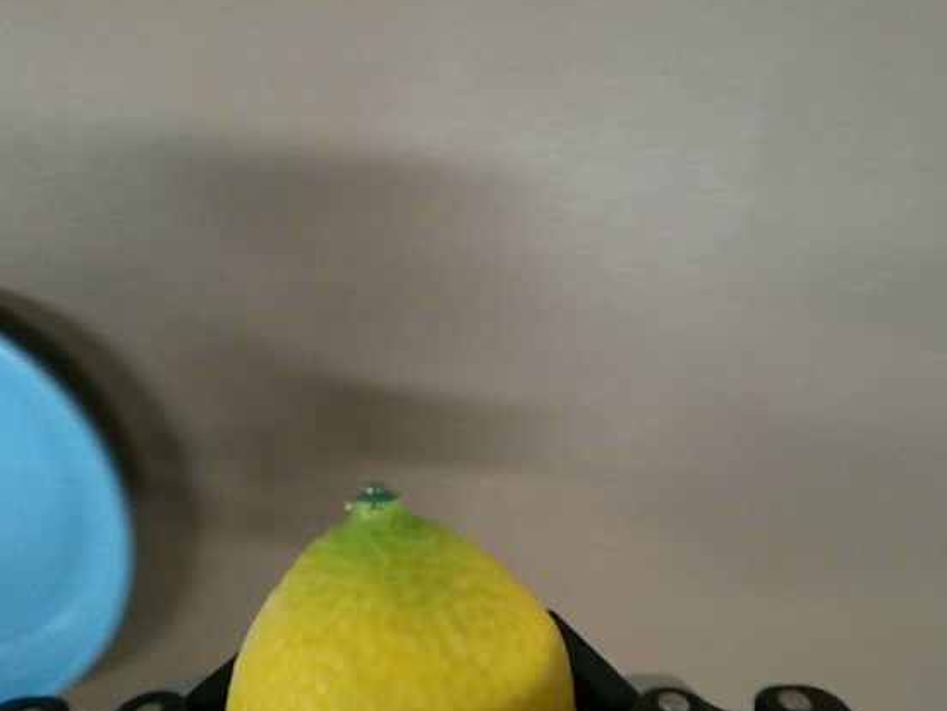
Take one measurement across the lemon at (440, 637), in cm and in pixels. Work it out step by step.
True size ≈ 5.3 cm
Edges: (247, 637), (560, 637)
Size in pixels = 560 - 247 = 313 px
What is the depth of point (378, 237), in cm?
26.0
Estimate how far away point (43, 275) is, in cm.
26.4
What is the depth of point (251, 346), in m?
0.272
